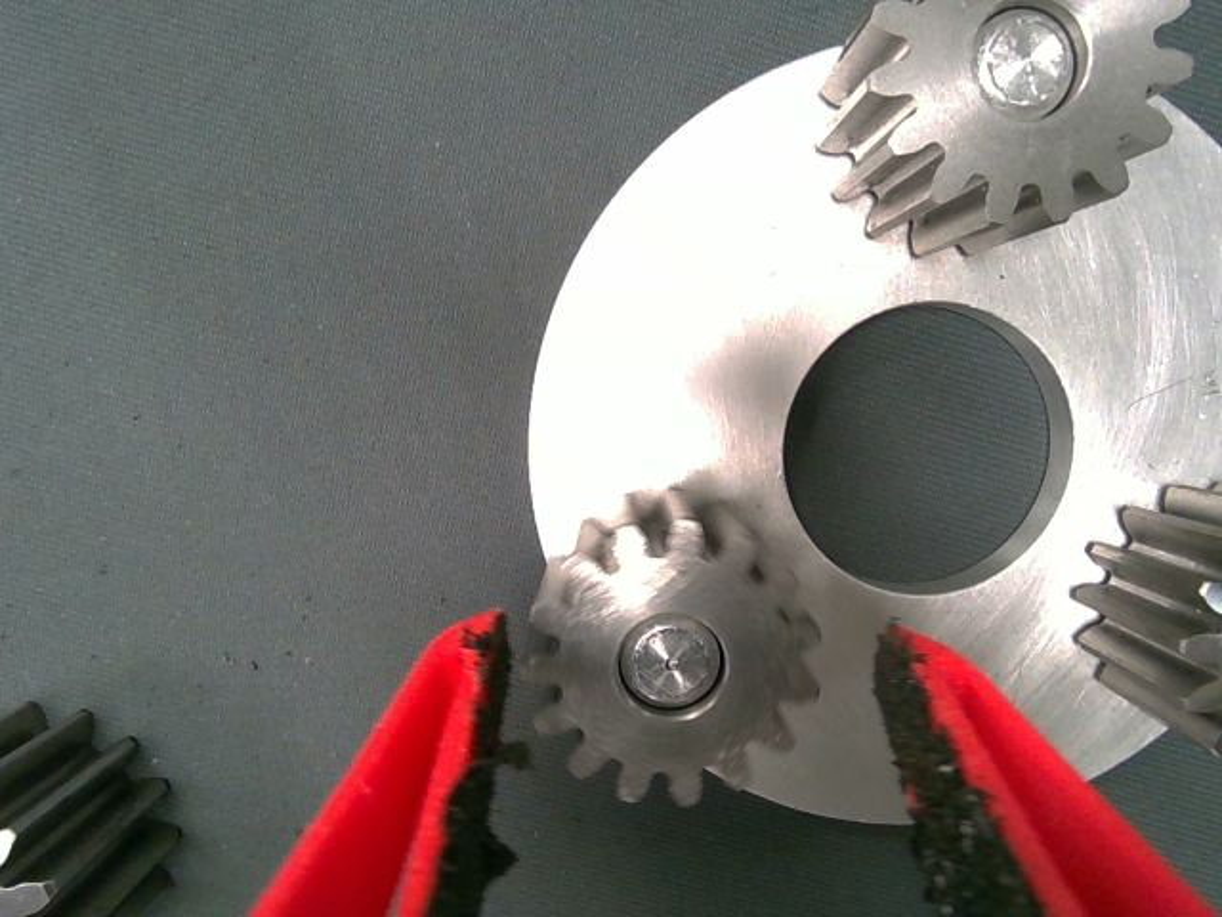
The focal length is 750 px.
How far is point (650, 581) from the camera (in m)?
0.094
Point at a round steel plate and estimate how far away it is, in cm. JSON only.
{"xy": [688, 383], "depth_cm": 12.5}
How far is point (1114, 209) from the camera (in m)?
0.122
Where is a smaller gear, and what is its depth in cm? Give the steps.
Pixel: (673, 661)
Opposite edges: (577, 544), (745, 755)
Size in pixels = sqrt((745 - 577)**2 + (755 - 544)**2) = 270 px
Physical size ~ 3.5 cm
Depth = focal length * physical size / size in pixels = 750 * 3.5 / 270 = 9.7 cm
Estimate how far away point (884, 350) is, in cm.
13.1
